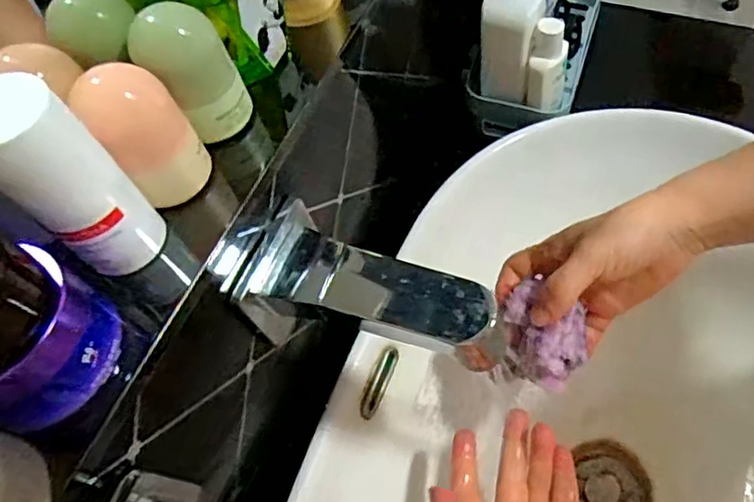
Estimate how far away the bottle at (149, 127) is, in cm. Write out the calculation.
Edge pixels: (90, 68), (199, 194)
Physical span: about 7.1 cm
Span in pixels = sqrt((199 - 90)^2 + (194 - 68)^2) = 167 px
Focal length: about 610 px
Distance = focal length * physical span / span in pixels = 610 * 7.1 / 167 = 25.9 cm
